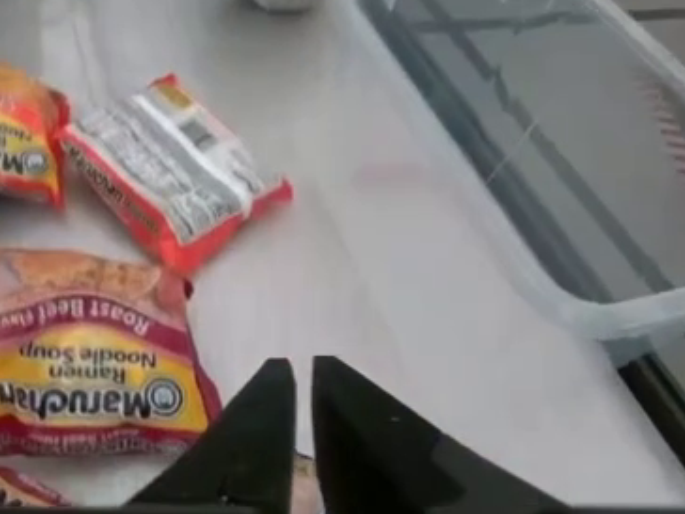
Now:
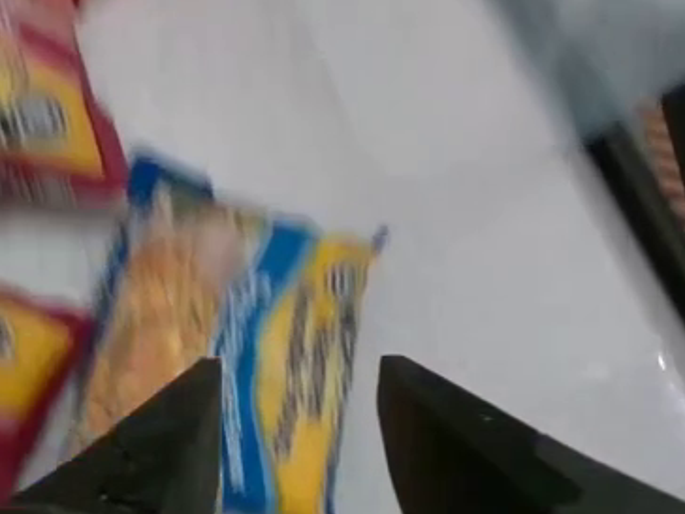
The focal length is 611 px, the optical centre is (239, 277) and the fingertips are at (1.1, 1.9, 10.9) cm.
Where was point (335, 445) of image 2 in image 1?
out of view
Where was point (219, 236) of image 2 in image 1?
[301, 483]
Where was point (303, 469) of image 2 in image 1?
out of view
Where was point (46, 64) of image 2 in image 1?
[167, 355]
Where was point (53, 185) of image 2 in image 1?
[174, 444]
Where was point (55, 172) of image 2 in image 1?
[175, 434]
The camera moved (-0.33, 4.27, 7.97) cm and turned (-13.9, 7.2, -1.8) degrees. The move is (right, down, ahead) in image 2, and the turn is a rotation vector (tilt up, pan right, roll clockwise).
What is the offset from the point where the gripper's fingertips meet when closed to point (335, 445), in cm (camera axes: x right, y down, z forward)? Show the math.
In image 1: out of view, so can't triangulate
Depth ≈ 21.7 cm
Right of the camera = (x - centre x) · depth / focal length = (335 - 239) · 21.7 / 611 = 3.4 cm
Down from the camera = (y - centre y) · depth / focal length = (445 - 277) · 21.7 / 611 = 6.0 cm
From the fingertips = (right, down, depth) - fingertips = (3.4, 6.0, 21.7) - (1.1, 1.9, 10.9) = (2.3, 4.1, 10.8) cm
Between the fingers? no
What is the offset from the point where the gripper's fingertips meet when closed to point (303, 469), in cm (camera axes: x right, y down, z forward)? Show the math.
In image 1: out of view, so can't triangulate
Depth ≈ 20.8 cm
Right of the camera = (x - centre x) · depth / focal length = (303 - 239) · 20.8 / 611 = 2.2 cm
Down from the camera = (y - centre y) · depth / focal length = (469 - 277) · 20.8 / 611 = 6.5 cm
From the fingertips = (right, down, depth) - fingertips = (2.2, 6.5, 20.8) - (1.1, 1.9, 10.9) = (1.1, 4.6, 9.9) cm
Between the fingers? no
